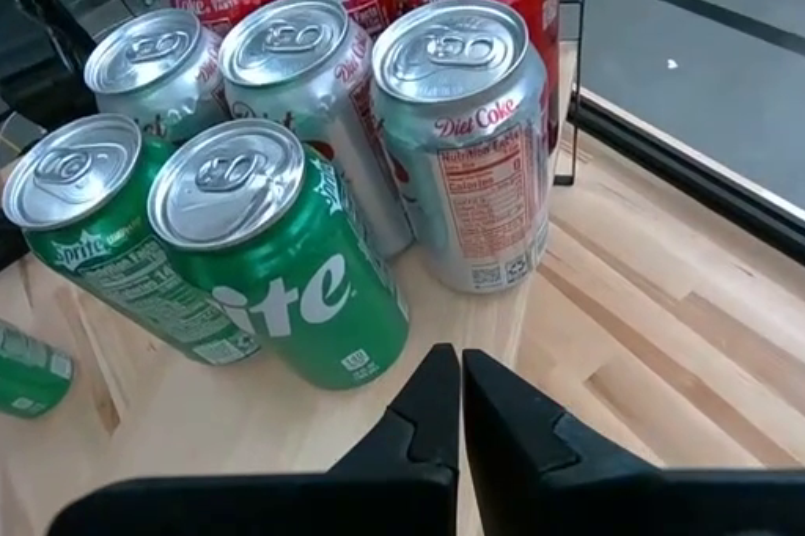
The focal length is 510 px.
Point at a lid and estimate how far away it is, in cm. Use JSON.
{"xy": [74, 170], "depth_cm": 18.1}
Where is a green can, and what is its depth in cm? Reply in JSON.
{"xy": [257, 222], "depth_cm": 15.1}
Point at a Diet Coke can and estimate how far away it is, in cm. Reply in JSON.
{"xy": [459, 68], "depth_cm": 16.6}
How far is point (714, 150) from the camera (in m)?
1.443
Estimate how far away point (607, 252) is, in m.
0.422
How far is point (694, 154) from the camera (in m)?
0.433
